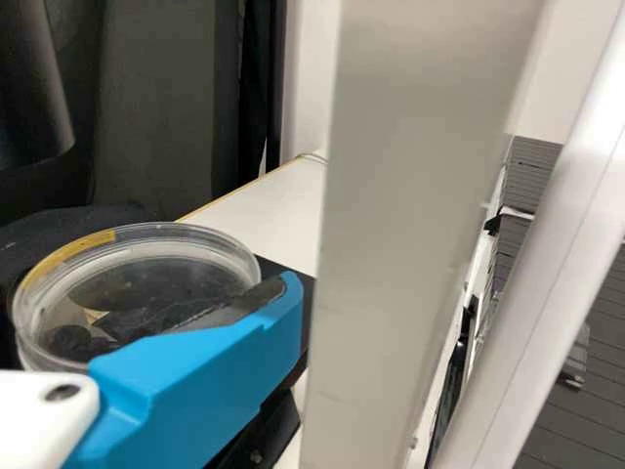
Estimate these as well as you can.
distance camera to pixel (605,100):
4.4 inches
